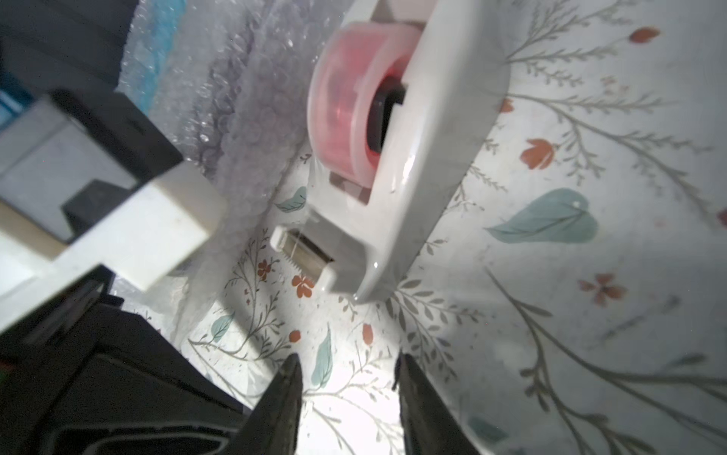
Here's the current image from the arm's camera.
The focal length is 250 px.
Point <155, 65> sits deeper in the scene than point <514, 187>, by 70 mm.
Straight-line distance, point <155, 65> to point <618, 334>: 275 mm.
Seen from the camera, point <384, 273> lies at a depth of 98 mm.
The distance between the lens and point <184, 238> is 65 mm.
